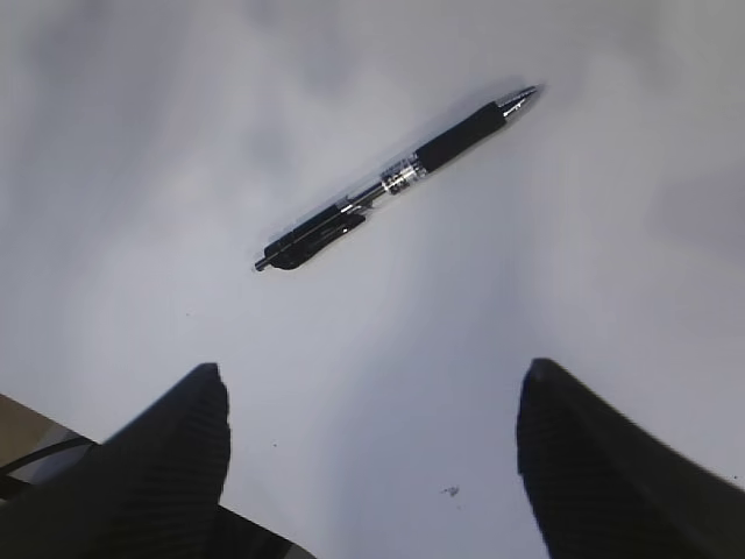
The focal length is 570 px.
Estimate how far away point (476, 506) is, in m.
0.283
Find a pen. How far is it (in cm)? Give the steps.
Position in the image: (288, 253)
Edge pixels: (260, 271), (538, 90)
Span in the image = sqrt((538 - 260)^2 + (271 - 90)^2) = 332 px
Real span: about 14.7 cm
Depth = focal length * real span / span in the image = 570 * 14.7 / 332 = 25.2 cm
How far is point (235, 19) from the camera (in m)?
0.254
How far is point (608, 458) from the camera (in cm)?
8.1
